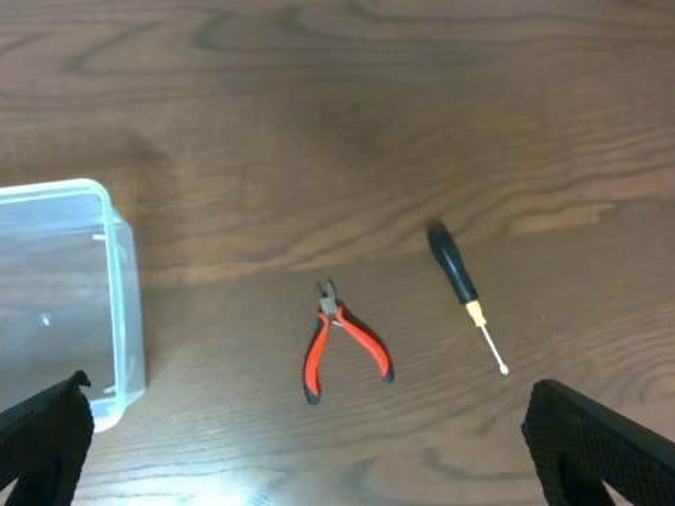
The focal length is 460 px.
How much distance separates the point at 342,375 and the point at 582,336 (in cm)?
24.1

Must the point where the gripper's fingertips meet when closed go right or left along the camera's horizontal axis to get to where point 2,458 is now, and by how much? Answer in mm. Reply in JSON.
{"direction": "left", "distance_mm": 44}

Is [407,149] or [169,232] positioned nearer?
[169,232]

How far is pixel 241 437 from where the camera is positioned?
40.6 cm

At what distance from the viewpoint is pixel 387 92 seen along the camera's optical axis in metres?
0.49

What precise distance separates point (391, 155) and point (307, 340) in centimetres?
20.7

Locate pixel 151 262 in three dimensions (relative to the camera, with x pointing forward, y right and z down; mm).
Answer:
(424, -178, 9)

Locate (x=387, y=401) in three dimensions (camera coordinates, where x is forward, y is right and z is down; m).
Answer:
(0.428, 0.045, 0.138)

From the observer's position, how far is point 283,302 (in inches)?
17.04

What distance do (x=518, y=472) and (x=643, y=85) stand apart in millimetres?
437

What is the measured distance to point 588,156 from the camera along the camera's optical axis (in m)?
0.50

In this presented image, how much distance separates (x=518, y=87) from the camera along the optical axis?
19.99 inches

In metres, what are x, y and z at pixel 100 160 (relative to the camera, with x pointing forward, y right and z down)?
(0.436, -0.236, -0.092)

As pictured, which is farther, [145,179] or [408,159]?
[408,159]

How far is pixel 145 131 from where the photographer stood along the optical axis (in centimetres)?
44.7

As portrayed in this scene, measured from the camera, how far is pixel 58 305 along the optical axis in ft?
1.33

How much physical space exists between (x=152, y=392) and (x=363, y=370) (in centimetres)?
19.5

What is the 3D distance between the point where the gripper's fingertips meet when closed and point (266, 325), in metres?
0.34

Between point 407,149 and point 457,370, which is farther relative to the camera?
point 407,149

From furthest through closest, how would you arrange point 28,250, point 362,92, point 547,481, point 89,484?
point 362,92
point 28,250
point 89,484
point 547,481

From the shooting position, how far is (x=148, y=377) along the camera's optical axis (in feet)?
1.33

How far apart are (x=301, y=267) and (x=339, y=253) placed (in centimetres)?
4.0

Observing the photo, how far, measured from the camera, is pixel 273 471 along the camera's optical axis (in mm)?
404

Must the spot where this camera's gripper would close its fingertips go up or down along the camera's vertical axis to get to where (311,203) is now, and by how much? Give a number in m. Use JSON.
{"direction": "up", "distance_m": 0.084}

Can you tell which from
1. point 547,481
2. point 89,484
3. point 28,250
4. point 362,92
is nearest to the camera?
point 547,481

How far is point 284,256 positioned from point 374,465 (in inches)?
8.23

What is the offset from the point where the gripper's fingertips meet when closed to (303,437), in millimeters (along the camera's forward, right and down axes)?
(318, -24, 133)
